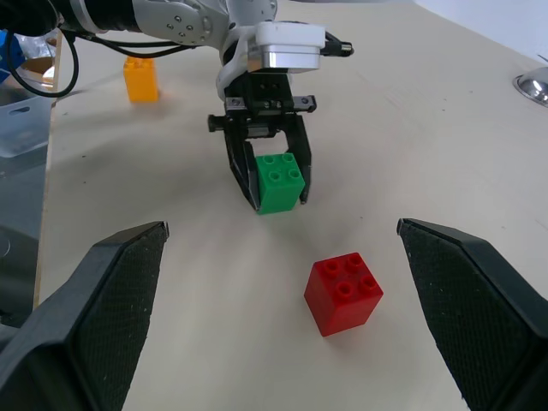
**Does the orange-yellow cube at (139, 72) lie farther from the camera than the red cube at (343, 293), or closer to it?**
Farther

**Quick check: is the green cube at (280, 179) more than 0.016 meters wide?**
Yes

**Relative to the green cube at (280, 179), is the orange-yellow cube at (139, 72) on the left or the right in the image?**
Left

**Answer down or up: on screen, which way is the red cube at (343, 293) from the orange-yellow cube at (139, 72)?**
Down

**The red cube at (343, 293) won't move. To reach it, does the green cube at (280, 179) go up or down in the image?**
Down

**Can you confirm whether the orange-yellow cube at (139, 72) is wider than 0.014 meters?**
Yes

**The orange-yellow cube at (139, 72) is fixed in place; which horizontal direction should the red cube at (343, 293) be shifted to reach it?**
Left

